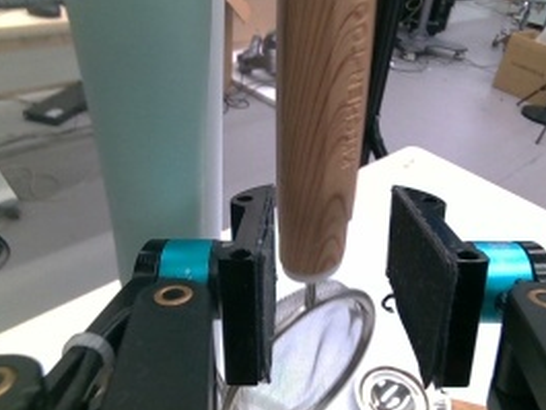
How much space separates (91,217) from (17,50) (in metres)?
0.68

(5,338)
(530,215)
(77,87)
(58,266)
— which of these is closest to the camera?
(5,338)

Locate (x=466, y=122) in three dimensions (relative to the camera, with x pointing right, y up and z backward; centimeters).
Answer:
(109.3, 46.5, -246.4)

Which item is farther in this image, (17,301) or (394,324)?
(17,301)

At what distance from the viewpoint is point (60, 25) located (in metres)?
1.29

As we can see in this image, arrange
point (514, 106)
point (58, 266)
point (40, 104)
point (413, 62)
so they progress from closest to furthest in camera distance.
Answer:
1. point (58, 266)
2. point (40, 104)
3. point (514, 106)
4. point (413, 62)

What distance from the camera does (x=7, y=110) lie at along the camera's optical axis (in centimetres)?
213.2

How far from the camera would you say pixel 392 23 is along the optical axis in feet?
4.53

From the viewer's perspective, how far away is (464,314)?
0.247 feet

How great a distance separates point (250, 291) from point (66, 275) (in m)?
1.40

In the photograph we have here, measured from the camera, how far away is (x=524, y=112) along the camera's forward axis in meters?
2.63

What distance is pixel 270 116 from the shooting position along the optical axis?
7.568 feet

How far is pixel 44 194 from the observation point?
164.0 cm

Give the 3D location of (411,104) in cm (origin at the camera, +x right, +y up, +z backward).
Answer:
(81.8, 59.8, -260.1)

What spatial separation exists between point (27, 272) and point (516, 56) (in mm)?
2958

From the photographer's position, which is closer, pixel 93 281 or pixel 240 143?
pixel 93 281

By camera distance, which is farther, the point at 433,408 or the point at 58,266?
the point at 58,266

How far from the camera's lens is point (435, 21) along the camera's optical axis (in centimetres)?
359.6

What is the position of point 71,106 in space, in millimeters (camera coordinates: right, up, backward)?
(-957, 471, -2143)

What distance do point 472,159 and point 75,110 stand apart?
75.57 inches

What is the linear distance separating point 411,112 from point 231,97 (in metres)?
1.02

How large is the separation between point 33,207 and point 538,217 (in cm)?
153.5

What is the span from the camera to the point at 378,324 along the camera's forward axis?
0.49 m
